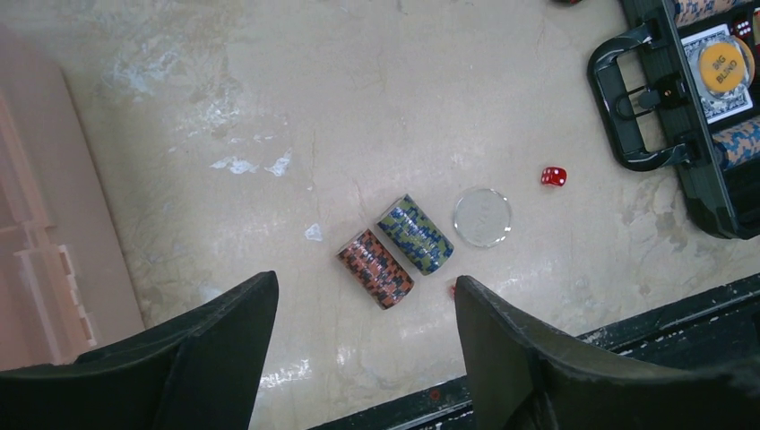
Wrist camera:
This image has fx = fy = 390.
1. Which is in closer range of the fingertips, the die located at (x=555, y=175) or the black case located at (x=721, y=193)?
The die
